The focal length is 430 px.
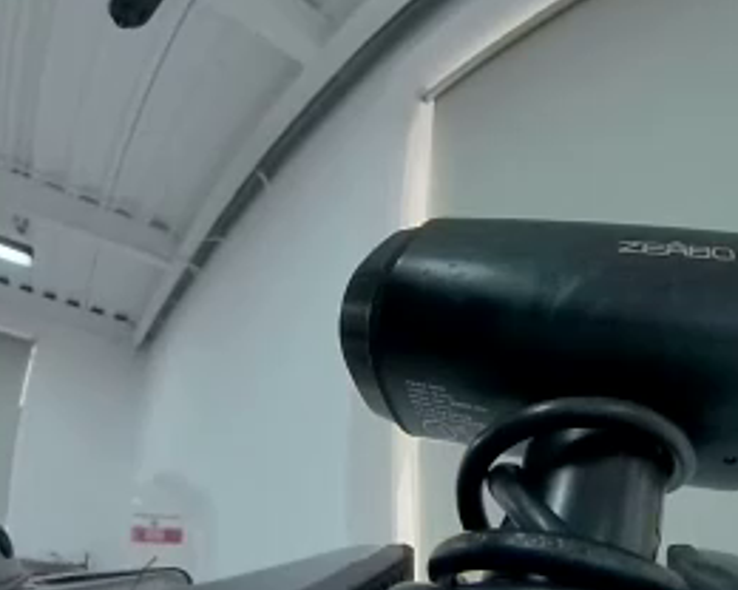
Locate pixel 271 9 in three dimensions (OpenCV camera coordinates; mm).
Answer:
(-446, -1104, 1623)

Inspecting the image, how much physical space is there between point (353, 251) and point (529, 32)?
940 millimetres

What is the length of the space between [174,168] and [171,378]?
139.5 cm

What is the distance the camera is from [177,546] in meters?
1.62

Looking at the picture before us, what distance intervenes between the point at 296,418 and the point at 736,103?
134.9cm

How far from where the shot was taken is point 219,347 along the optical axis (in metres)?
2.19

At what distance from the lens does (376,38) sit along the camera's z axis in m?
1.77

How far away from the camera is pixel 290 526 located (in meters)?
1.12

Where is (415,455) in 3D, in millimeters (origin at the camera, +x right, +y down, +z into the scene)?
(96, 380, 987)

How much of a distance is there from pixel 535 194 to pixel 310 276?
797 millimetres

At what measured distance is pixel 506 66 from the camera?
1.30 meters

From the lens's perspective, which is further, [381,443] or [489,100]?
[489,100]

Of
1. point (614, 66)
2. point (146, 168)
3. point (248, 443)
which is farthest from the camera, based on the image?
point (146, 168)

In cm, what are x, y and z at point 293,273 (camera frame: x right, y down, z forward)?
(-27.4, -7.7, 163.6)

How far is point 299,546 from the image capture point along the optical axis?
106.2 centimetres

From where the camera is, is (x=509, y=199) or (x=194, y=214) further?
(x=194, y=214)

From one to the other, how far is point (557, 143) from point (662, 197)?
36.3 centimetres

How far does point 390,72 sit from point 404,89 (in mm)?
116

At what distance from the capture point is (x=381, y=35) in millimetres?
1759

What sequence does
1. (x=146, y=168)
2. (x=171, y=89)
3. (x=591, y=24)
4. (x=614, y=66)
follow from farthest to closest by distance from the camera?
(x=146, y=168), (x=171, y=89), (x=591, y=24), (x=614, y=66)

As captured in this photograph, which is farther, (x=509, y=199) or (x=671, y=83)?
(x=509, y=199)

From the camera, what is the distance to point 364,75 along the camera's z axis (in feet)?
6.07

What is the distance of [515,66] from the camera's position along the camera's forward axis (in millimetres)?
1259
